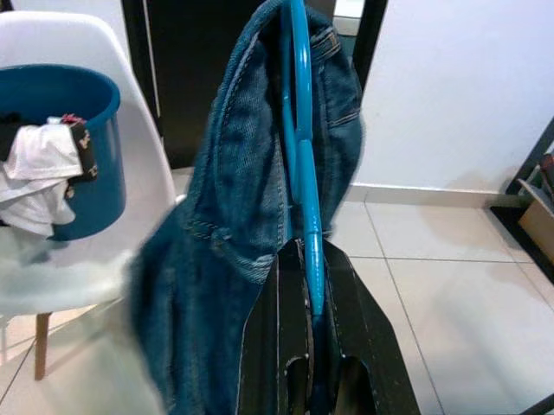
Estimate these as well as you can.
(1) So which is further, the white chair near [94, 259] or pixel [156, 152]?
[A] pixel [156, 152]
[B] the white chair near [94, 259]
Solution: [A]
(2) So which is further, pixel [369, 309] or pixel [382, 35]?
[A] pixel [369, 309]
[B] pixel [382, 35]
Solution: [B]
(3) So which is further, pixel [289, 41] or pixel [120, 258]?
[A] pixel [289, 41]
[B] pixel [120, 258]
Solution: [B]
(4) So which is further, pixel [344, 359] or pixel [48, 336]?
[A] pixel [48, 336]
[B] pixel [344, 359]
Solution: [A]
(5) Quick check: how far is the white chair near [94, 259] from pixel [156, 152]?
[A] 0.29 meters
[B] 1.35 meters
[C] 0.14 meters
[D] 0.63 meters
Solution: [A]
(6) distance from pixel [344, 359] to pixel [120, 258]?
[A] 1.42 meters
[B] 0.77 meters
[C] 2.60 meters
Solution: [B]
(7) Compute the norm of the vector from pixel [382, 35] to pixel [369, 309].
[A] 2.03 meters
[B] 3.58 meters
[C] 6.29 meters
[D] 1.16 meters
Solution: [D]
